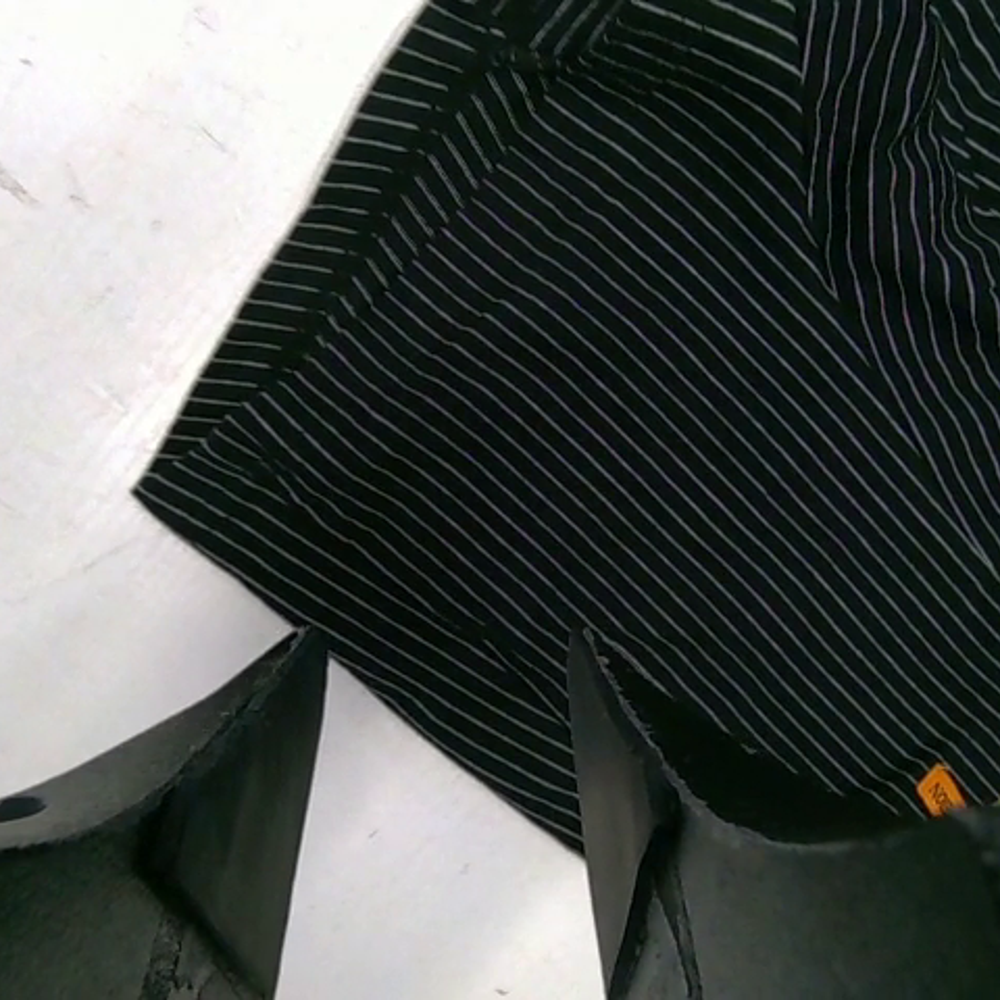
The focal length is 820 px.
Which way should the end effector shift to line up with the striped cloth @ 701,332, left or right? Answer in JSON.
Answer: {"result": "right"}
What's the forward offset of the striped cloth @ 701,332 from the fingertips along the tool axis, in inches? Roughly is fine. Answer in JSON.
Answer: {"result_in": 3}
